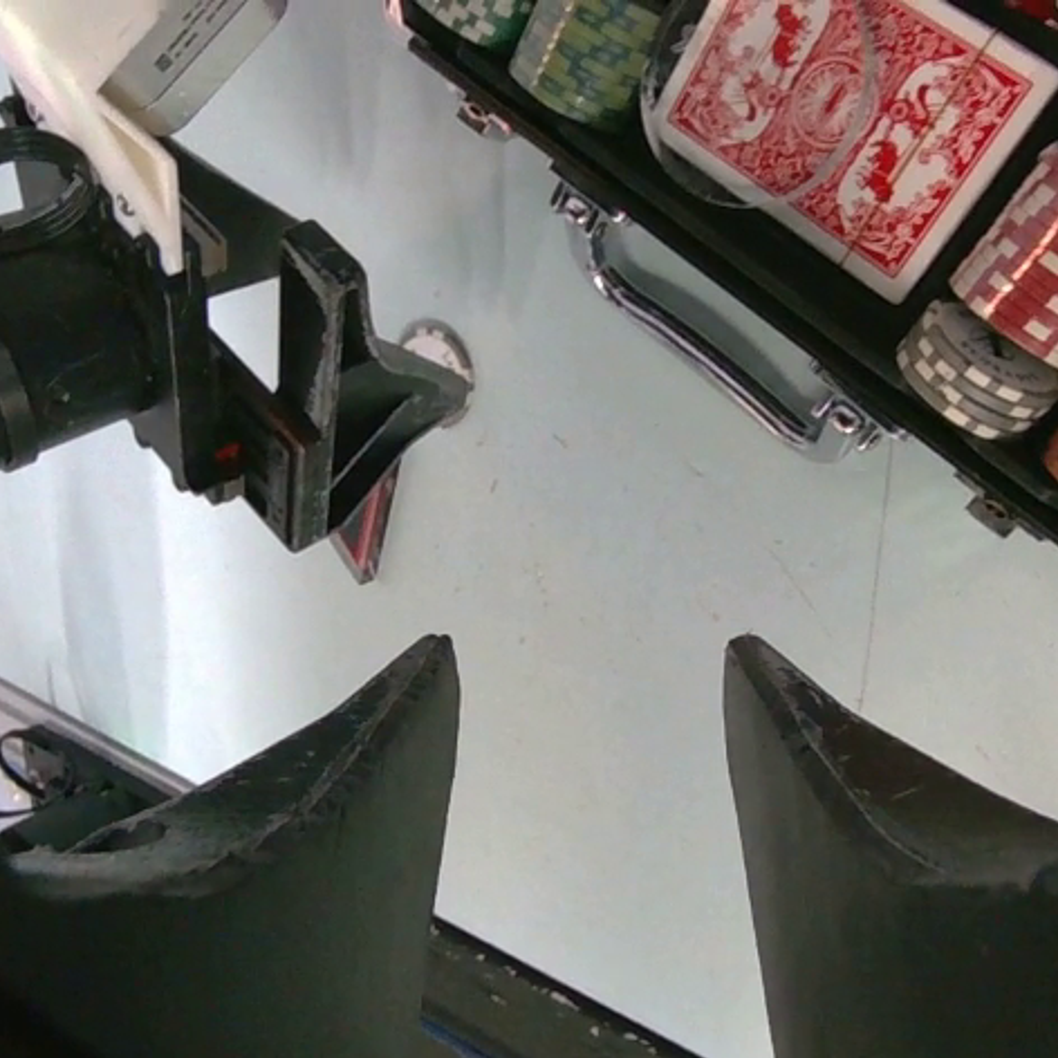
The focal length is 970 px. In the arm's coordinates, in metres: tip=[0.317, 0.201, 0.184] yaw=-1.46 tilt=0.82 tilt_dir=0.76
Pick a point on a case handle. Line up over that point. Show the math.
Case handle: pixel (830, 427)
Spot straight below the gripper: (908, 469)
Error right in the image ≈ -0.015 m
Error up in the image ≈ 0.015 m
Image right, in the arm's axes = (cos(yaw), sin(yaw)) = (cos(-1.46), sin(-1.46)) = (0.111, -0.994)
Image up, in the arm's axes = (-sin(yaw), cos(yaw)) = (0.994, 0.111)
Move = error right · image right + error up · image up = -0.015 · (0.111, -0.994) + 0.015 · (0.994, 0.111) = (0.013, 0.017) m
Goal = tip + move = (0.317, 0.201) + (0.013, 0.017) = (0.330, 0.218) m
Length of the move = √(0.013² + 0.017²) = 0.021 m
Lined up already (within 0.02 m)? 0.021 ≥ 0.02, so no
